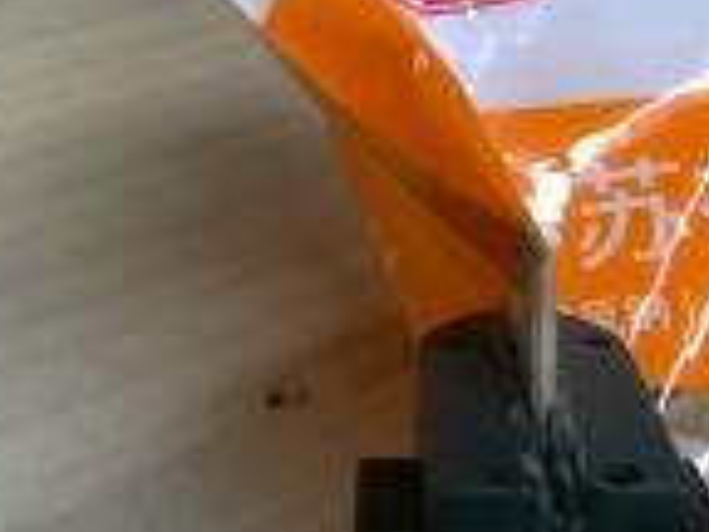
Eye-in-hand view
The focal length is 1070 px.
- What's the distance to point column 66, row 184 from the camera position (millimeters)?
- 159 mm
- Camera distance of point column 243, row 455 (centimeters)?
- 14 cm
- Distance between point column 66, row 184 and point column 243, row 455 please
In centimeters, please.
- 5 cm
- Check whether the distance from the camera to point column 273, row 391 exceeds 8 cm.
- Yes
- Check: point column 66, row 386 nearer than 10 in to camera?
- Yes
